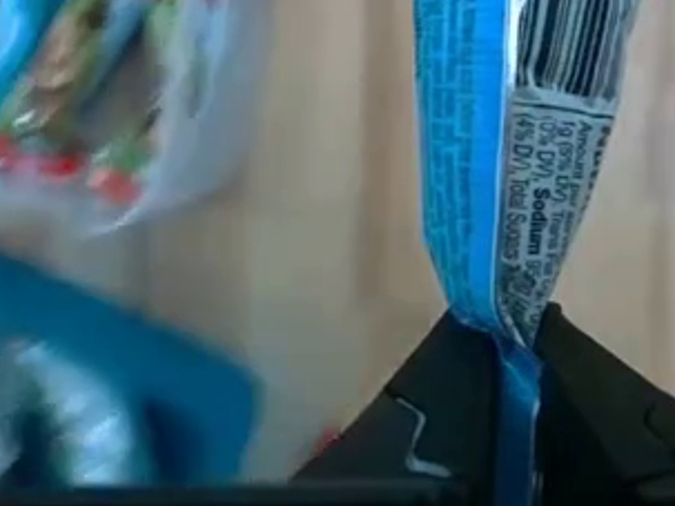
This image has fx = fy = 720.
Input: Please determine how far apart the spot at pixel <212, 206> and the spot at pixel <564, 404> are. Measure in centimetres.
Output: 24.0
Input: Give me the depth of the spot at pixel <92, 449>. Measure in centimetres.
Output: 28.0
Input: How much distance separates the camera from the spot at pixel <328, 199>? Measure in centimetres.
Output: 28.6
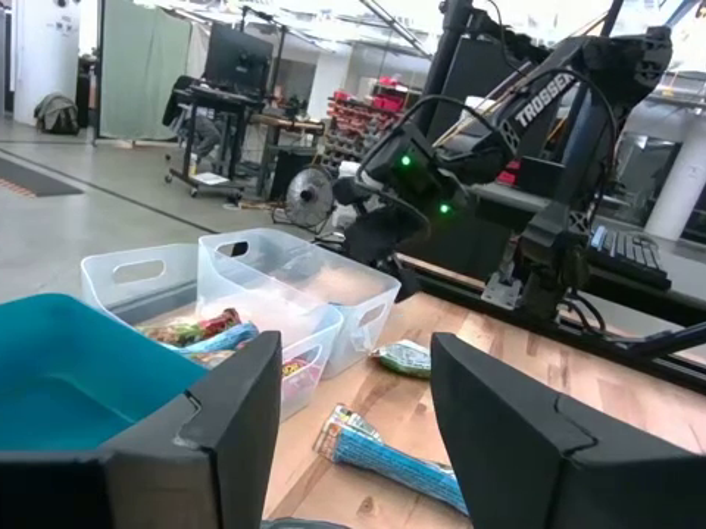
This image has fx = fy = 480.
Input: Please determine how far apart the spot at pixel <284, 160> and the spot at pixel <612, 420> are. Measure in centimetres.
Output: 476.8
Input: Give me the depth of the spot at pixel <612, 420>. Measure in centimetres.
Output: 6.8
Input: How much distance separates the camera from the spot at pixel <472, 335>? Measure in centimetres.
Output: 72.2
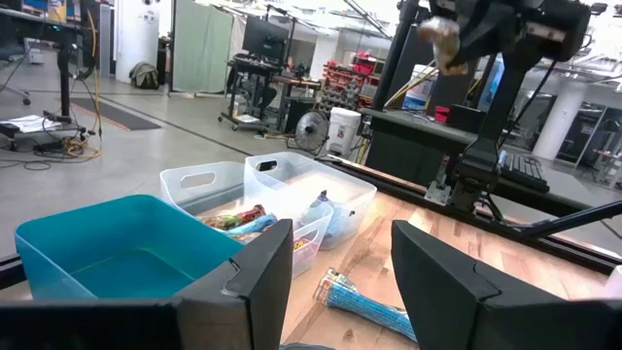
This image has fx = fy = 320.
Input: Please determine how far apart the spot at pixel <296, 46> and the spot at pixel <441, 326> are. Measure in centimetres.
Output: 524.6
Input: Give me the depth of the spot at pixel <374, 46>. Measure in centimetres.
Output: 463.6
Input: How much distance separates the camera from the spot at pixel <219, 225>? Measure in centimetres.
Output: 42.7
